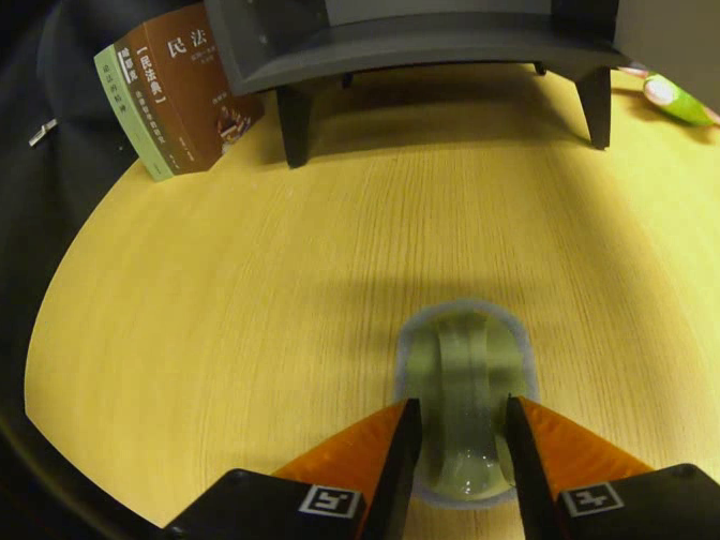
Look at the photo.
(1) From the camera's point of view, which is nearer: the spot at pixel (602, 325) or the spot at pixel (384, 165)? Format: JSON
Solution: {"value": "spot at pixel (602, 325)"}
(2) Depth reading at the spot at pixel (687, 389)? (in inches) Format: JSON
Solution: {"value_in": 5.3}
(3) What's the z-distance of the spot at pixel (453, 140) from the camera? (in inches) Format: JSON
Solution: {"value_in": 13.2}
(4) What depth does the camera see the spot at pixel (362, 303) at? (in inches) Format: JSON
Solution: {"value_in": 9.6}
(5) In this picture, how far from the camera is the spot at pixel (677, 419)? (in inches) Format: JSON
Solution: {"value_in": 5.0}
